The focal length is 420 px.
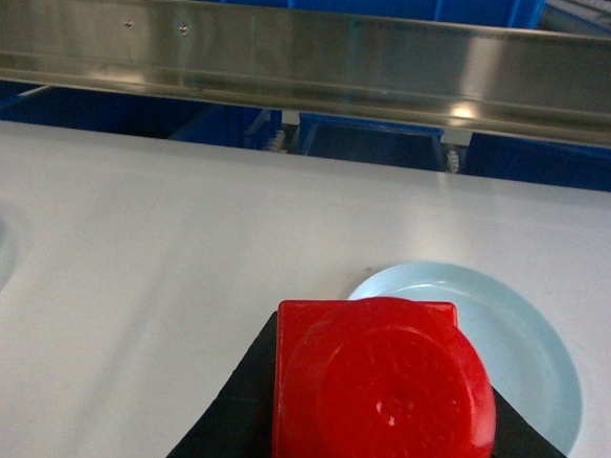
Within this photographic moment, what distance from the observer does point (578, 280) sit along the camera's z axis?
397 millimetres

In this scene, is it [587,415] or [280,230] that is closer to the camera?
[587,415]

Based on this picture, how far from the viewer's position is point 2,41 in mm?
444

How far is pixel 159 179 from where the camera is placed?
49.1 cm

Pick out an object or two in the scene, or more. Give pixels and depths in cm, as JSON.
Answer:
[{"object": "red block", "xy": [381, 385], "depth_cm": 5.9}, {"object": "pale blue dish", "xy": [522, 349], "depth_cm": 33.0}]

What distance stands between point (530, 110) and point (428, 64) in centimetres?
11.1

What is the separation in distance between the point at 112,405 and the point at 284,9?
14.11 inches

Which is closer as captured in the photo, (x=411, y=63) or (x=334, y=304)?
(x=334, y=304)

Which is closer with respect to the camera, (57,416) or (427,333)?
(427,333)

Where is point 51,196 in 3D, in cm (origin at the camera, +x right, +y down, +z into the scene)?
(-28.0, -3.6, 46.1)

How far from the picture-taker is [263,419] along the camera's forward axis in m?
0.063

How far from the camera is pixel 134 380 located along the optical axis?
314 millimetres

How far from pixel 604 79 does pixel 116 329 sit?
47.8cm

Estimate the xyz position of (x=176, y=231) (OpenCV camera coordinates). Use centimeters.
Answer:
(-13.2, 0.3, 43.0)

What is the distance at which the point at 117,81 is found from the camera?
0.456 m

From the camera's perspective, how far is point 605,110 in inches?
15.16

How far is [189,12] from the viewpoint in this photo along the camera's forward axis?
0.396 m

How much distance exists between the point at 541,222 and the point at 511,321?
0.166 metres
